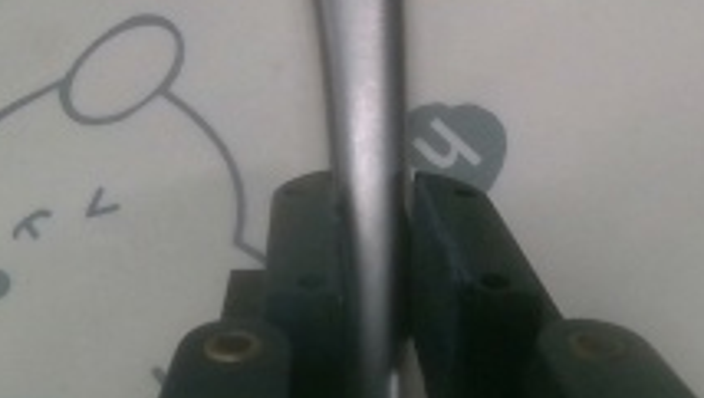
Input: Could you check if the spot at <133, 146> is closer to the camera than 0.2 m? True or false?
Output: true
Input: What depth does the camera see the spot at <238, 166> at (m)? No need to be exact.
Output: 0.11 m from the camera.
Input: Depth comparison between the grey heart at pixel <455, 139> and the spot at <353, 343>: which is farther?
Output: Looks like the grey heart at pixel <455, 139>.
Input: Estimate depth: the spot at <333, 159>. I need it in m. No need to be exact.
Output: Depth: 0.10 m.
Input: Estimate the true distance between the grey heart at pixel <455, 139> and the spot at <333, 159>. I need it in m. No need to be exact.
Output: 0.03 m or so.
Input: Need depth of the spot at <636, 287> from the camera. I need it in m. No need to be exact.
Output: It's roughly 0.12 m from the lens.
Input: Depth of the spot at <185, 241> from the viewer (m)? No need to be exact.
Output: It's roughly 0.11 m from the lens.
